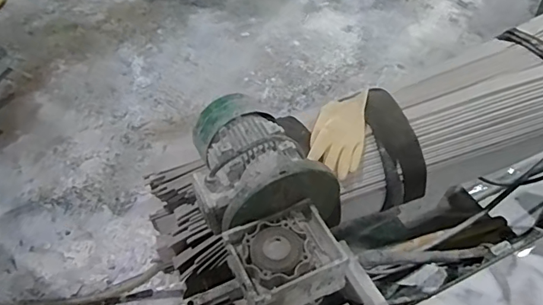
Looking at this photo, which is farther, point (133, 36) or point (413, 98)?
point (133, 36)

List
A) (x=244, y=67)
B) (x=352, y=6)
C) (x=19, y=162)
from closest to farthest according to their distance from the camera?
(x=19, y=162), (x=244, y=67), (x=352, y=6)

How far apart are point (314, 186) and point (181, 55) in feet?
5.63

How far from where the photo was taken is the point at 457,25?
2.23 meters

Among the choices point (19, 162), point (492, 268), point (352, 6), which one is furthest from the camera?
point (352, 6)

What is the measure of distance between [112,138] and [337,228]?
4.033 ft

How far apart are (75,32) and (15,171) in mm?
875

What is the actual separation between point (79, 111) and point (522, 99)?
1719mm

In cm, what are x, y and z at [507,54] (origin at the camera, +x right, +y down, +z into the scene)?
(51.4, -21.3, 102.1)

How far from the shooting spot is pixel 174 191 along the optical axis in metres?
0.98

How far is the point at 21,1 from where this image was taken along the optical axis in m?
2.57

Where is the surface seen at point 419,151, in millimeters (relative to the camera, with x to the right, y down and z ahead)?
(301, -2, 943)

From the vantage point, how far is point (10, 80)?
2.16 m

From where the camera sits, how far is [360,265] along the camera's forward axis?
0.73 meters

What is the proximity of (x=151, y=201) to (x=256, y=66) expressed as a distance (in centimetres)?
83.4

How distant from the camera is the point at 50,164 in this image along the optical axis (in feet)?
6.09

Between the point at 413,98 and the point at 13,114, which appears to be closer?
the point at 413,98

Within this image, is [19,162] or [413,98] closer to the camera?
[413,98]

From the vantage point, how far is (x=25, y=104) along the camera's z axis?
2.08 metres

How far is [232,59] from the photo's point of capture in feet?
7.27

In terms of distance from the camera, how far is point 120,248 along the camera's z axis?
5.160ft

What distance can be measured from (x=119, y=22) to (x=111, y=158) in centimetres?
90.7

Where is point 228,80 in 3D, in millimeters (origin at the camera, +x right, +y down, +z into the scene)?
(-194, -320, 2128)
